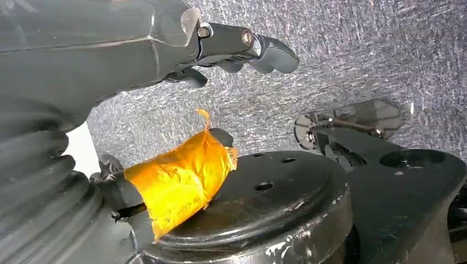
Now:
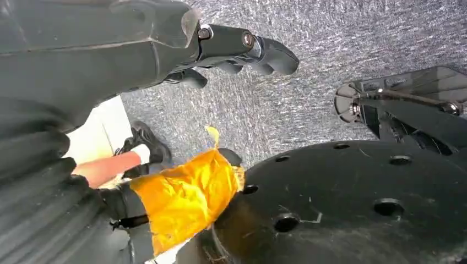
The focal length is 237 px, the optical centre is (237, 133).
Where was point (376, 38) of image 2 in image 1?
[324, 75]
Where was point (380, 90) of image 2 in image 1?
[330, 119]
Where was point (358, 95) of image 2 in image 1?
[313, 124]
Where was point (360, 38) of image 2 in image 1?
[312, 75]
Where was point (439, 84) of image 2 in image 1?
[377, 114]
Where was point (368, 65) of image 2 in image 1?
[320, 98]
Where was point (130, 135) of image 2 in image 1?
[98, 170]
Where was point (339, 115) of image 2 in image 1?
[299, 143]
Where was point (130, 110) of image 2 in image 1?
[98, 143]
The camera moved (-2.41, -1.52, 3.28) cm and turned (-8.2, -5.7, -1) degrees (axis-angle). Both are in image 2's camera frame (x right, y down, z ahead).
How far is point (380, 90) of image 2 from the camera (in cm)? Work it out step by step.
Match in image 1: (330, 119)
Lens distortion: small
With the camera's turn undone = (330, 119) rotated by (8.2, 5.7, 1) degrees = (361, 85)
Parallax in x = 361 - 380 = -19 px
Pixels from centre = 361 - 237 = 124 px
Depth = (focal length * move right - pixels from centre * move ahead) / parallax = (237 * (-2.41) - 124 * 3.28) / (-19) = (-571.17 - 406.72) / (-19) = -977.89 / (-19) = 51.5 cm
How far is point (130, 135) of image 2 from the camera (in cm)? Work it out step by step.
Match in image 1: (98, 170)
Lens distortion: small
With the camera's turn undone = (98, 170) rotated by (8.2, 5.7, 1) degrees = (129, 133)
Parallax in y = 133 - 135 = -2 px, too small to triangulate
Estimated depth ≈ 115.7 cm
